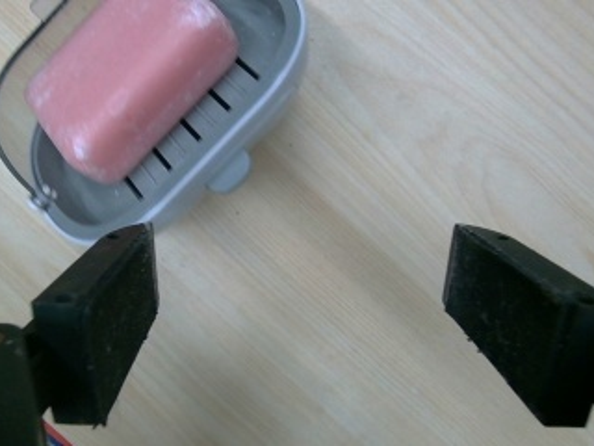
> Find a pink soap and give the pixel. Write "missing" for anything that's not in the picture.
(129,88)
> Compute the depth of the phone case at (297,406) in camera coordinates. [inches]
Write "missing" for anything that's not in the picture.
missing
